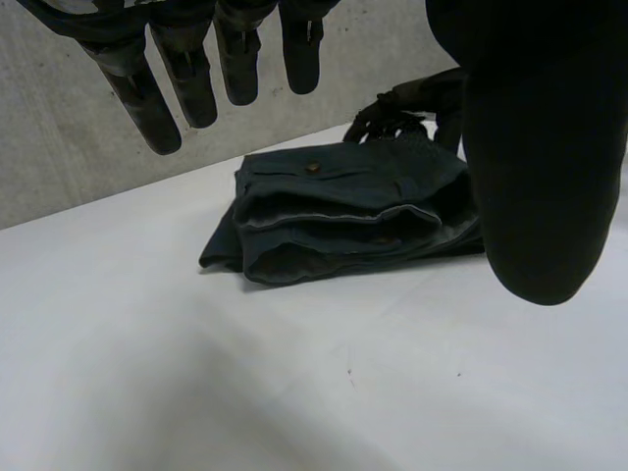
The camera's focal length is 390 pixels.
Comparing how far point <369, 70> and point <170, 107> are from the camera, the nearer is point <170, 107>.
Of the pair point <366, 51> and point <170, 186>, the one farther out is point <366, 51>.
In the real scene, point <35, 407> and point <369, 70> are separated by 38 inches, point to point.
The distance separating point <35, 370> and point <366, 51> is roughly 37 inches.
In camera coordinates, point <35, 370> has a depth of 10 inches.
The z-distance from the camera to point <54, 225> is 21 inches.
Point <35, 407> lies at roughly 9 inches from the camera.
